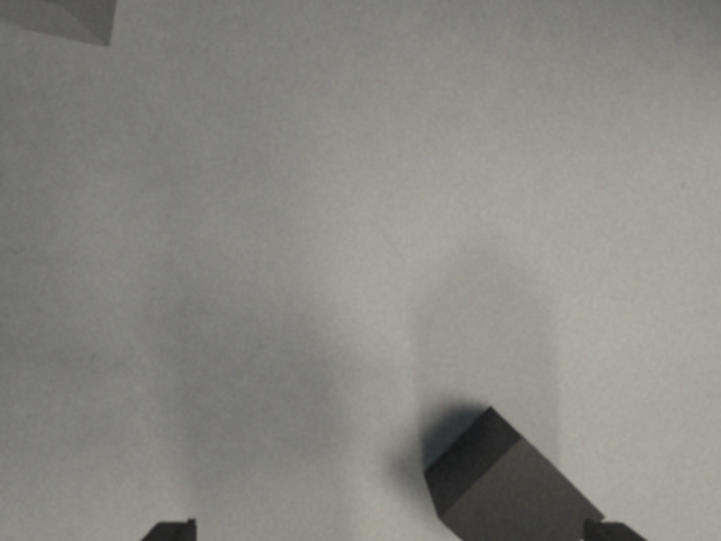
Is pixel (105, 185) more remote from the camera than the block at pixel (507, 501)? Yep.
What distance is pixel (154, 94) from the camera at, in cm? 20.3 cm or so.
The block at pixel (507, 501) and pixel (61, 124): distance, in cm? It comes to 21.4 cm.
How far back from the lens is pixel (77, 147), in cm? The camera is 20.3 cm from pixel (77, 147).
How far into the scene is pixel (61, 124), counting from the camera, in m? Close to 0.203 m.
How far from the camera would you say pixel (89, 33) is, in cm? Its depth is about 19.1 cm.
